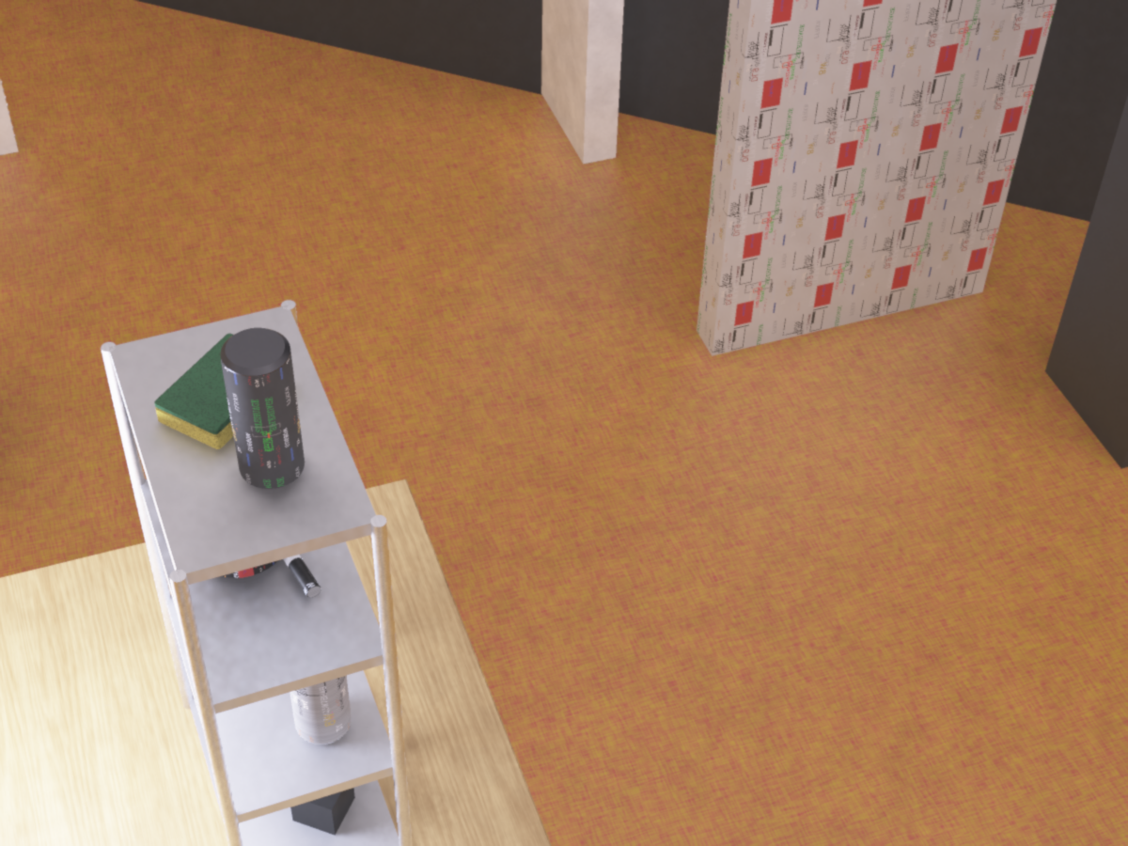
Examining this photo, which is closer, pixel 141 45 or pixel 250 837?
pixel 250 837

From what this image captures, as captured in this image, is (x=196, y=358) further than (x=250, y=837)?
No

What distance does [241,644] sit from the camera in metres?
1.513

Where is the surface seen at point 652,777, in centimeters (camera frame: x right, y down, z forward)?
(12.9, 51.7, 255.2)

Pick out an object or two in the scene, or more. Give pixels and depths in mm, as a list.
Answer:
- battery (303,575): 1549 mm

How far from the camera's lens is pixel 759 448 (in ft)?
9.909

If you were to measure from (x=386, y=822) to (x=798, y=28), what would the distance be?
4.870 feet

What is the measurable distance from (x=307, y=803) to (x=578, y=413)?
141.1 cm

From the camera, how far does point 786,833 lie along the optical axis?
2.492 metres

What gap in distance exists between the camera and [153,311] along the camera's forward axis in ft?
10.611

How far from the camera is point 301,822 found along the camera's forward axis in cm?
178.0

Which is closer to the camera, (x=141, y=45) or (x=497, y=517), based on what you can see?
(x=497, y=517)

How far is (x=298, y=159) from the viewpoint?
11.694 ft

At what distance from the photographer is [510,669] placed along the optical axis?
268.2 centimetres

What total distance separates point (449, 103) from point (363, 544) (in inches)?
72.42

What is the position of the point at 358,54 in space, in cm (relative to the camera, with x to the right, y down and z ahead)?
(-44.9, -80.5, 382.9)

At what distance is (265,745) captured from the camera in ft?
5.394

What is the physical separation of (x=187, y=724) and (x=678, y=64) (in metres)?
2.085
